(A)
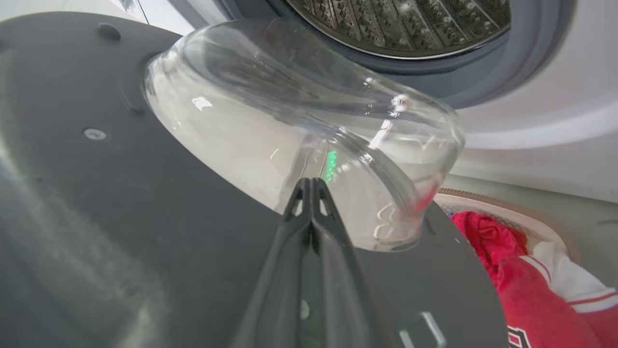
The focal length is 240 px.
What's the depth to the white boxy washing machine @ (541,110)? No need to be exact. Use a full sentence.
In camera coordinates, the white boxy washing machine @ (541,110) has a depth of 23 centimeters.

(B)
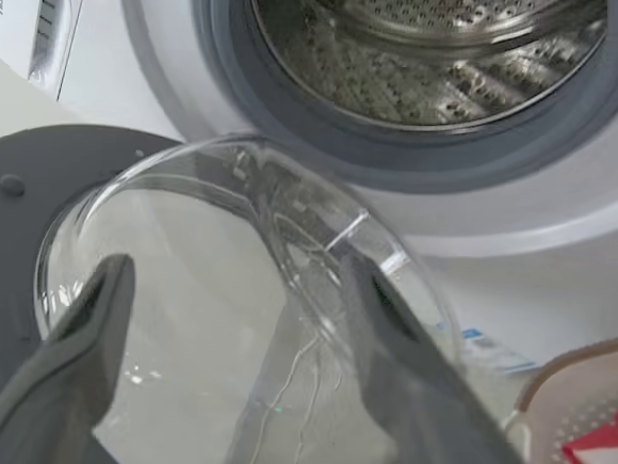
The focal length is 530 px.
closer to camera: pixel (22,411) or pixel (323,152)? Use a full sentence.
Measured from the camera, the closer of pixel (22,411) and pixel (323,152) is pixel (22,411).

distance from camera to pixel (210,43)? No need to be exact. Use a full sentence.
From the viewpoint of this photo, pixel (210,43) is 48 centimeters away.

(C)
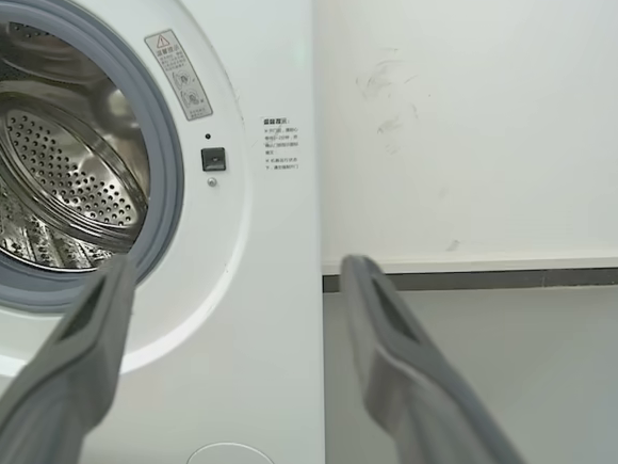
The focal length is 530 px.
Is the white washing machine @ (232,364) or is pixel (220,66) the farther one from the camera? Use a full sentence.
When the white washing machine @ (232,364) and pixel (220,66) are compared by camera distance, the farther is the white washing machine @ (232,364).

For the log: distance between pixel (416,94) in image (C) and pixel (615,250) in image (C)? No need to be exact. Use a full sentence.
A straight line from pixel (416,94) in image (C) to pixel (615,250) in image (C) would be 55 centimeters long.

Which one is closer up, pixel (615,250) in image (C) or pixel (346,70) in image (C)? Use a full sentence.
Checking pixel (615,250) in image (C) against pixel (346,70) in image (C), the one with less depth is pixel (346,70) in image (C).

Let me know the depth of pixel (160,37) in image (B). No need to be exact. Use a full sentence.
Pixel (160,37) in image (B) has a depth from the camera of 48 centimeters.

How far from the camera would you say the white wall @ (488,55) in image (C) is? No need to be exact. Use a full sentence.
The z-distance from the camera to the white wall @ (488,55) in image (C) is 103 centimeters.

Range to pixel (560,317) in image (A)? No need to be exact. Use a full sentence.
Measured from the camera, pixel (560,317) in image (A) is 24 centimeters away.

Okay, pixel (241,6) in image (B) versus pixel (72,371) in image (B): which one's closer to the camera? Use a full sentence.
From the camera's viewpoint, the closer of pixel (241,6) in image (B) and pixel (72,371) in image (B) is pixel (72,371) in image (B).

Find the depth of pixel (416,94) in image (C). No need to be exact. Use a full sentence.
As far as I can tell, pixel (416,94) in image (C) is 106 centimeters from the camera.

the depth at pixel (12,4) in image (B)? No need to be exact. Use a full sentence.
Pixel (12,4) in image (B) appears at a camera distance of 47 centimeters.

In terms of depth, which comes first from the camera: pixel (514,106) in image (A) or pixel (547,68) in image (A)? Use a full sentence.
The nearer to the camera, of pixel (514,106) in image (A) and pixel (547,68) in image (A), is pixel (547,68) in image (A).

